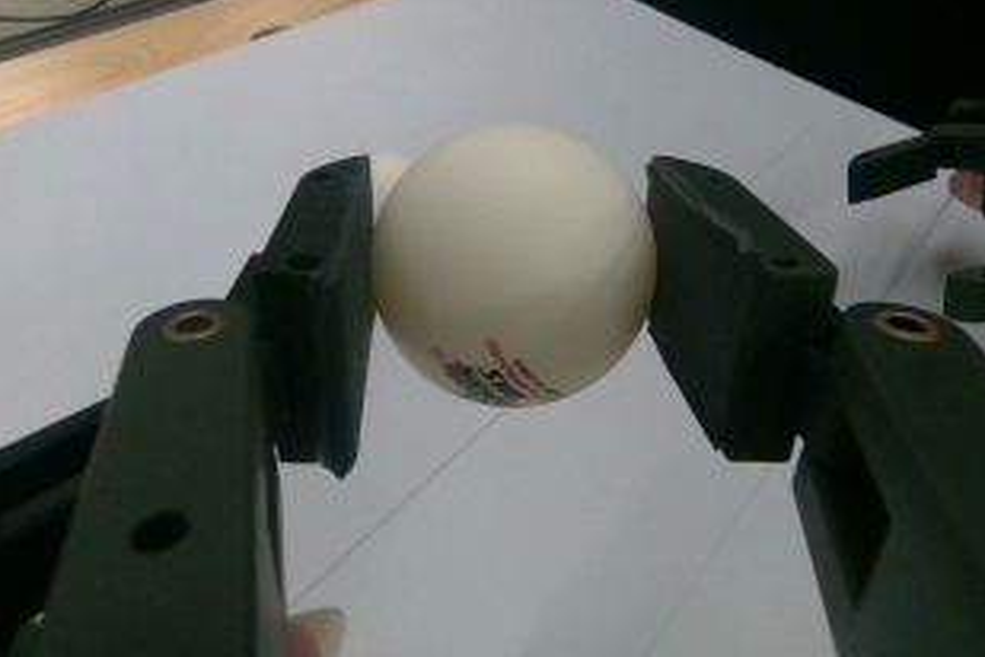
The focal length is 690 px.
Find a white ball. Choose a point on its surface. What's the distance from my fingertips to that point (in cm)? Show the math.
Where the fingertips would meet: pixel (495, 244), depth ≈ 10.8 cm
White ball: pixel (514, 266), depth ≈ 9.6 cm
Ahead = object depth - fingertip depth = 9.6 - 10.8 = -1.2 cm
Right of the fingertips ≈ 0.2 cm
Down from the fingertips ≈ 0.4 cm
Distance = sqrt(ahead^2 + right^2 + down^2) = sqrt((-1.2)^2 + 0.2^2 + 0.4^2) = 1.3 cm
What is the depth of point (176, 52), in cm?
47.8
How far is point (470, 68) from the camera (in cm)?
46.7
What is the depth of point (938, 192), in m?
0.42
